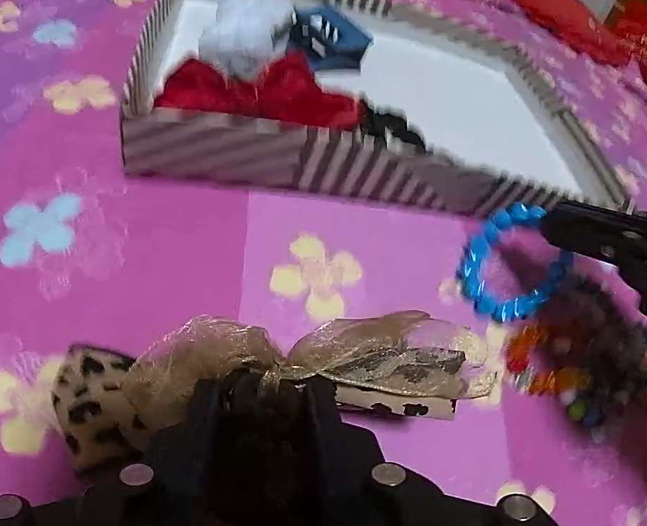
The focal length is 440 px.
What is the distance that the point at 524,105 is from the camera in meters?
0.370

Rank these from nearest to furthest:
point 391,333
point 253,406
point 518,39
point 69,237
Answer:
point 253,406 → point 391,333 → point 69,237 → point 518,39

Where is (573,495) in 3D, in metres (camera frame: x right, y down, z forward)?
(0.121, 0.105, 0.159)

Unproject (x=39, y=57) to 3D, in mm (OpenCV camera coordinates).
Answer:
(-183, -141, 221)

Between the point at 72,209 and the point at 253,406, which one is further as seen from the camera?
the point at 72,209

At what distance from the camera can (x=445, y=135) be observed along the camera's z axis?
11.10 inches

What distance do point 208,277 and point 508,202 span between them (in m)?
0.164

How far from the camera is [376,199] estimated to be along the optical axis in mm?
214

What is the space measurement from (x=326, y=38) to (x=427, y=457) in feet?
0.865

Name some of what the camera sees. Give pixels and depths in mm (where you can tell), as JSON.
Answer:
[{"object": "dark fuzzy hair tie", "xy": [265, 441]}, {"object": "gauzy leopard-print bow", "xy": [299, 357], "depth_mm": 125}]

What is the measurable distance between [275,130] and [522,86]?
0.323 m

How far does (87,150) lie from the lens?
0.187 meters

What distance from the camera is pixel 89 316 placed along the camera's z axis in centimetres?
14.3

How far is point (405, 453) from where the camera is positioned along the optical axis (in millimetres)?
150

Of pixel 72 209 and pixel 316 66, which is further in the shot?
pixel 316 66

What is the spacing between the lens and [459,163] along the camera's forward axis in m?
0.198

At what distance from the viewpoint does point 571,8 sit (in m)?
0.686

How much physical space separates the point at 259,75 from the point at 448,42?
24.2 cm
